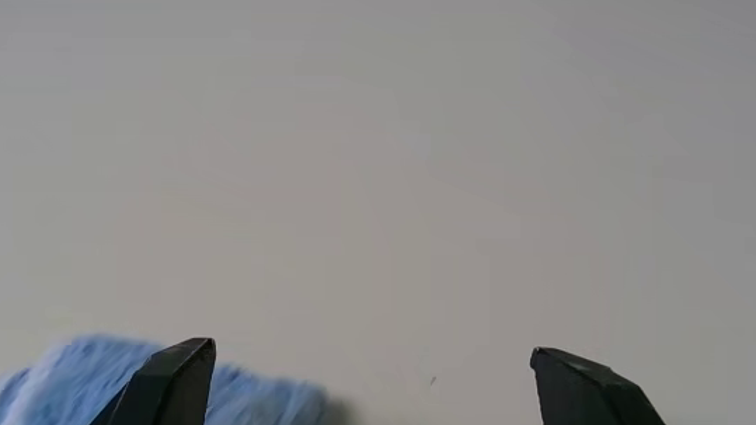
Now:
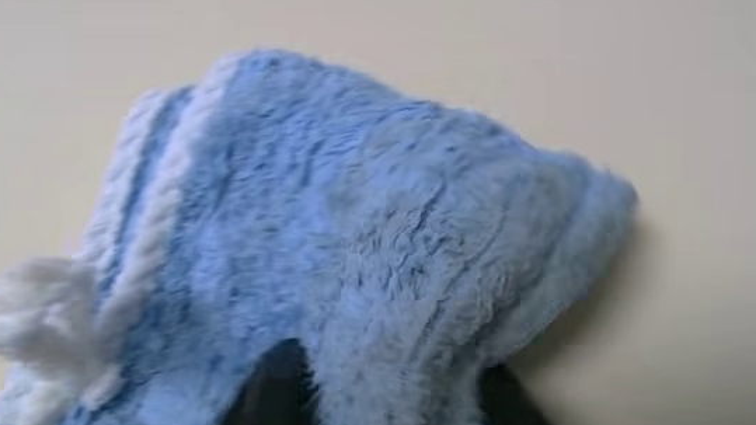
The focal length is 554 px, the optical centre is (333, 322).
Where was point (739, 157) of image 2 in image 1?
[406, 376]
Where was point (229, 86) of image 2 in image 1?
[54, 367]
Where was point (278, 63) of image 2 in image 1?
[92, 347]
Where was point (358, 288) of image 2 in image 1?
out of view
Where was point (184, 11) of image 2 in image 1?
[48, 288]
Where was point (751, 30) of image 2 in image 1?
[408, 292]
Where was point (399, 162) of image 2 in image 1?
hidden
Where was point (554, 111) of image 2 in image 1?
[297, 352]
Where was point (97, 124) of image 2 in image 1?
out of view
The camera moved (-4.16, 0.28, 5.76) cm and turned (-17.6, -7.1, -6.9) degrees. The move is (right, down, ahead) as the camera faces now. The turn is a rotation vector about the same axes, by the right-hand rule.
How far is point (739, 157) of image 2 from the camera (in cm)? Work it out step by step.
In image 1: (406, 376)
Lens distortion: small
Corrected for the turn = (406, 376) rotated by (17.6, 7.1, 6.9) degrees = (483, 217)
Disparity in x = 483 - 739 = -256 px
Pixels from centre = 483 - 333 = 150 px
Depth = (focal length · move right - pixels from centre · move ahead) / disparity = (554 · (-4.16) - 150 · 5.76) / (-256) = (-2304.64 - 864) / (-256) = -3168.64 / (-256) = 12.4 cm
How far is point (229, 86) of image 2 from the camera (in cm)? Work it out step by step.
In image 1: (54, 367)
Lens distortion: small
Corrected for the turn = (54, 367) rotated by (17.6, 7.1, 6.9) degrees = (136, 167)
Disparity in x = 136 - 229 = -93 px
Pixels from centre = 136 - 333 = -197 px
Depth = (focal length · move right - pixels from centre · move ahead) / disparity = (554 · (-4.16) - (-197) · 5.76) / (-93) = (-2304.64 - (-1134.72)) / (-93) = -1169.92 / (-93) = 12.6 cm
